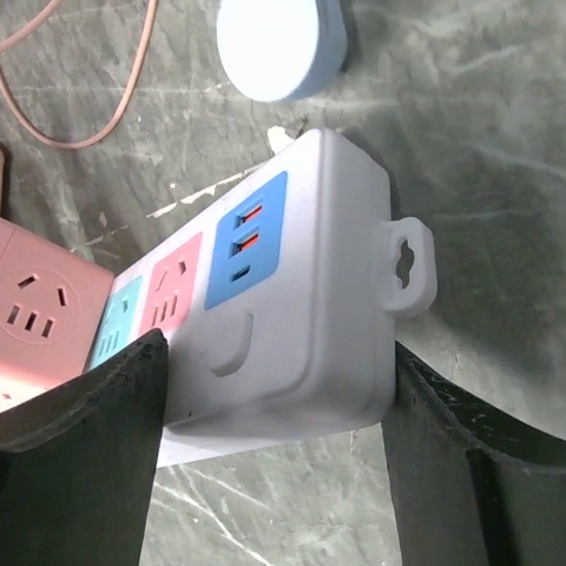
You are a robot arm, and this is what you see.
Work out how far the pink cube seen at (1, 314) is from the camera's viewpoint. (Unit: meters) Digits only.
0.187
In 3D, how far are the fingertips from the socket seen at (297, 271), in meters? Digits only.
0.039
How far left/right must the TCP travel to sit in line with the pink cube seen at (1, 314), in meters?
left 0.104
